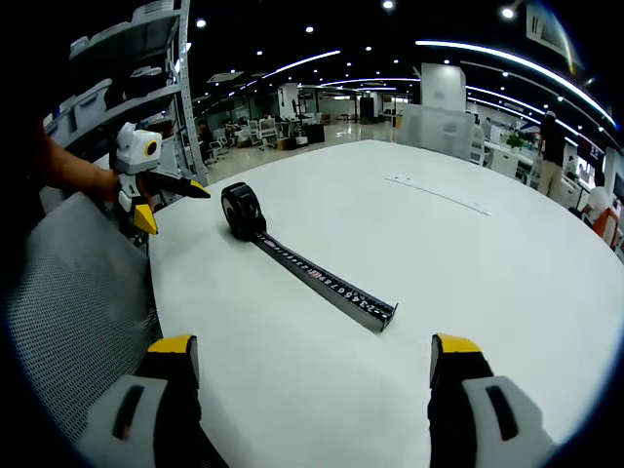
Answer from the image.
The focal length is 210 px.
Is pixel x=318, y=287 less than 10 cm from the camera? No.
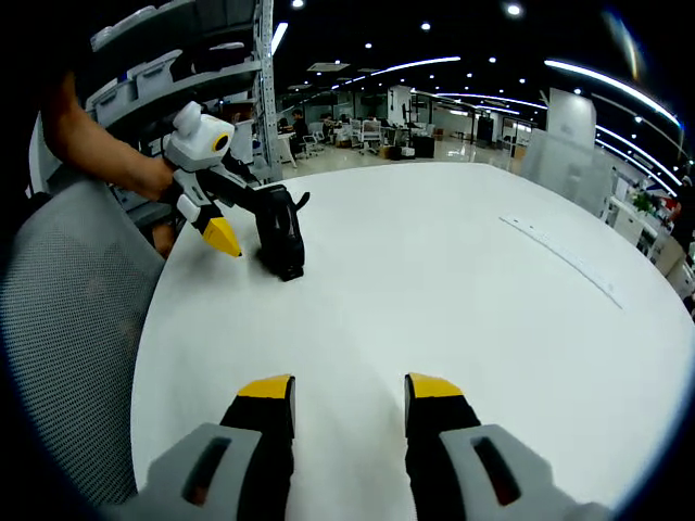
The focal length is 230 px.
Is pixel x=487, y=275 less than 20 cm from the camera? No.
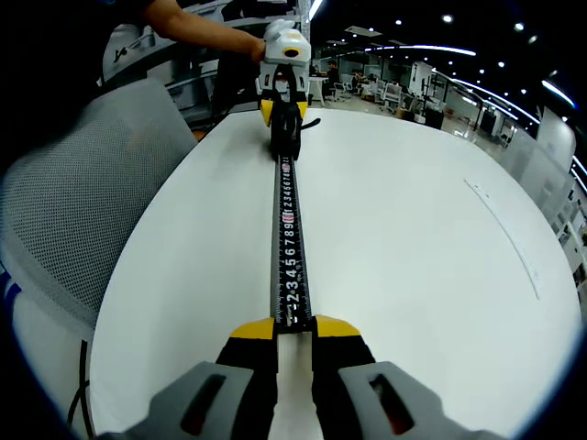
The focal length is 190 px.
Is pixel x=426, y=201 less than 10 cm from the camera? No.
